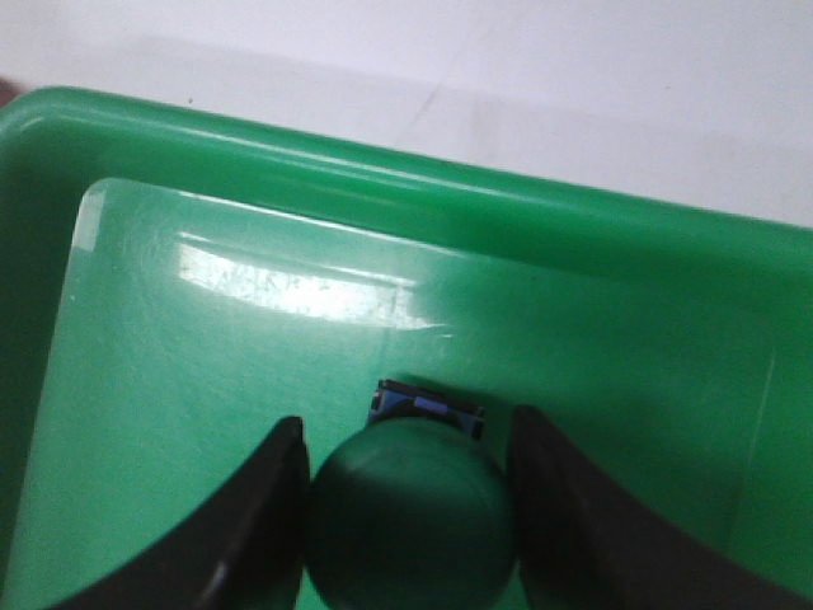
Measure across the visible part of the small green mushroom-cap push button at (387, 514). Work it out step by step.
Real span ≈ 3.4 cm
Endpoints: (310, 514), (511, 514)
Apparent span = 511 − 310 = 201 px
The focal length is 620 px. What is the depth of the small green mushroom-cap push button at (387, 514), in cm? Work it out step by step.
Distance = focal length × real span ÷ apparent span = 620 × 3.4 ÷ 201 = 10.5 cm
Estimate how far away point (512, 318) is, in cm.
18.5
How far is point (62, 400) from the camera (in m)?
0.199
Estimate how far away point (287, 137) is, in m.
0.166
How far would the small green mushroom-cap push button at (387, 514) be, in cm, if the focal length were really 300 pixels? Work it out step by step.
Distance = focal length × real span ÷ apparent span = 300 × 3.4 ÷ 201 = 5.1 cm
